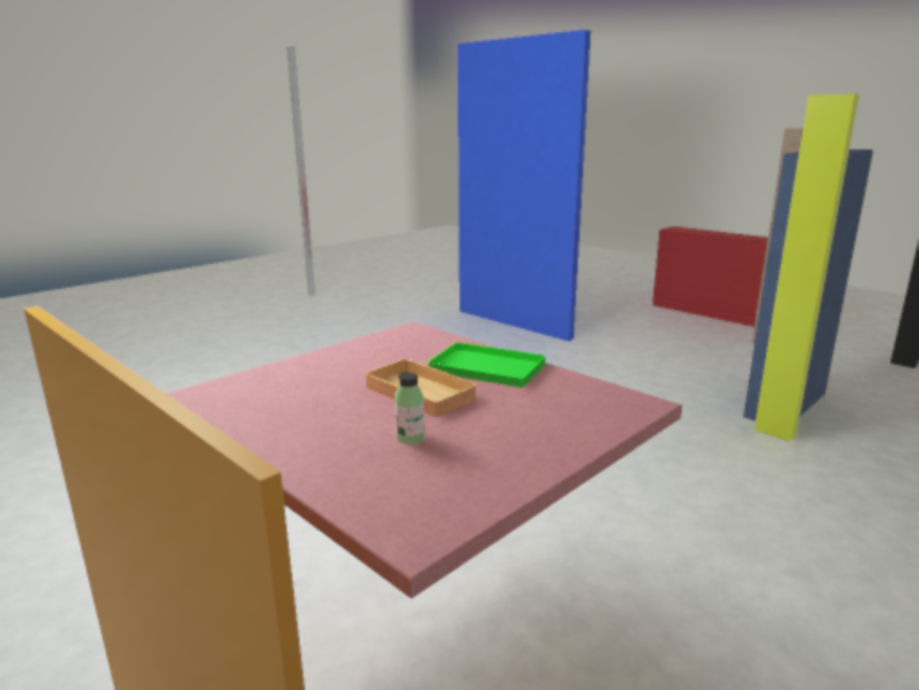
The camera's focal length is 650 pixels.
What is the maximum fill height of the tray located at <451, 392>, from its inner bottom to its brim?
~2.6 cm
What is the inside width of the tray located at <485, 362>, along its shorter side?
~14.0 cm
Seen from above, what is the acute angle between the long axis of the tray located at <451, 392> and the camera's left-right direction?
~44°
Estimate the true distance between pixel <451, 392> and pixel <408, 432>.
~21.1 cm
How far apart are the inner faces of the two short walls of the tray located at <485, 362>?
~20.7 cm
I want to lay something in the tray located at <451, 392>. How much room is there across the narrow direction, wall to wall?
~10.3 cm
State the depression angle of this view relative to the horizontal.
~19°
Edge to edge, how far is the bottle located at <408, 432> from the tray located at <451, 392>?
~6.4 cm
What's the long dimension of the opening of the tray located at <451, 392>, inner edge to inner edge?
~19.5 cm
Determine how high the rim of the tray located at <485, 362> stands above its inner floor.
~1.8 cm
